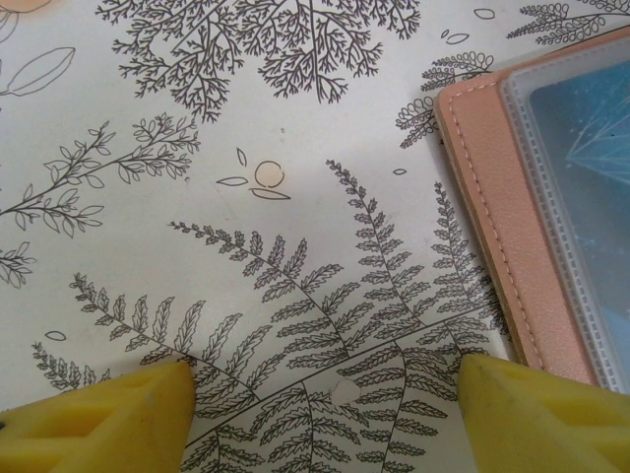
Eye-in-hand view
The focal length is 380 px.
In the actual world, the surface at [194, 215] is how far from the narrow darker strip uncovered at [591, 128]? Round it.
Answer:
The direct distance between the surface at [194, 215] and the narrow darker strip uncovered at [591, 128] works out to 4 in.
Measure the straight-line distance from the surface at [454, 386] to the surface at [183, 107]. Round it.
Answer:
Straight-line distance, the surface at [454, 386] to the surface at [183, 107]: 4 in.
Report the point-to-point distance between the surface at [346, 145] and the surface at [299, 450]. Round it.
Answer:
The actual distance between the surface at [346, 145] and the surface at [299, 450] is close to 3 in.
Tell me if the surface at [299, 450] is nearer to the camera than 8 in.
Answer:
yes
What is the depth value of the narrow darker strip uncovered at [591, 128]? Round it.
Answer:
Measured from the camera, the narrow darker strip uncovered at [591, 128] is 4 in away.
